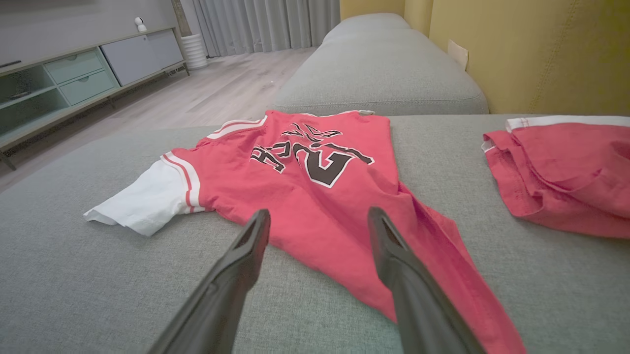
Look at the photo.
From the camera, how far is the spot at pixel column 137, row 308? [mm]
The spot at pixel column 137, row 308 sits about 187 mm away.
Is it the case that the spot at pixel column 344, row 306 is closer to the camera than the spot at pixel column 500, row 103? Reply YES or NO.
YES.
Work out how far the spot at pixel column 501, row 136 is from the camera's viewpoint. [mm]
Around 257 mm.
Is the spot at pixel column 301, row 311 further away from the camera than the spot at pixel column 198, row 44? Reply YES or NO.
NO.
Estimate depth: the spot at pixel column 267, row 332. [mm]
I'd say 162 mm.
